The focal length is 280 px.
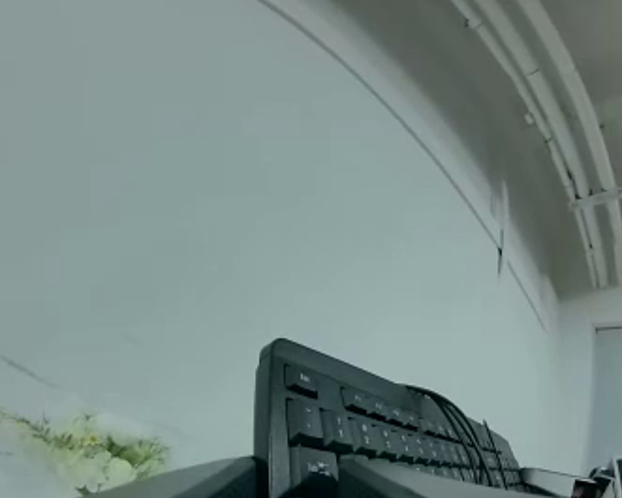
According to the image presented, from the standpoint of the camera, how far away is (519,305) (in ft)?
4.351

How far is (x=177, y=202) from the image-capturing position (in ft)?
1.591

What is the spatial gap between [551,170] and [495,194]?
1701 millimetres

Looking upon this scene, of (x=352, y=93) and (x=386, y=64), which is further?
(x=386, y=64)

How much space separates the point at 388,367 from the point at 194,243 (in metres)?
0.535

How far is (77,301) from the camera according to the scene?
349mm

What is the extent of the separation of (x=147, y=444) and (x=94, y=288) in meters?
0.248

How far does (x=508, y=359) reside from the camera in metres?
1.114

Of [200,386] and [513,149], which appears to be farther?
[513,149]

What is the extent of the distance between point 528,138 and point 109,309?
305.7 cm

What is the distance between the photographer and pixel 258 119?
64.5cm

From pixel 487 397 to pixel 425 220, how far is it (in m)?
0.751

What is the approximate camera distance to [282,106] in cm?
70.1

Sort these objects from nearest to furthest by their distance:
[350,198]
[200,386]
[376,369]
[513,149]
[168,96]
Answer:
[200,386], [168,96], [376,369], [350,198], [513,149]

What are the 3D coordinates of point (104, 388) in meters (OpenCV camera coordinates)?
(-0.313, 0.194, 0.329)

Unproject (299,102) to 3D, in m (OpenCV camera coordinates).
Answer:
(-0.028, -0.390, 0.740)

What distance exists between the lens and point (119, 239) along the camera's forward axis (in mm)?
412

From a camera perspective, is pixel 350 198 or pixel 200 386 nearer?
pixel 200 386

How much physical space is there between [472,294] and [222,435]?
99.7cm

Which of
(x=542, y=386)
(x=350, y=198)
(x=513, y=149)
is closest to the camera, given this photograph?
(x=350, y=198)

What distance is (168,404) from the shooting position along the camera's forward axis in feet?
1.221

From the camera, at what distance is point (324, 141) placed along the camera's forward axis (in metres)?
0.743

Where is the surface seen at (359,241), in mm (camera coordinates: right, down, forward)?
(122, -20, 712)
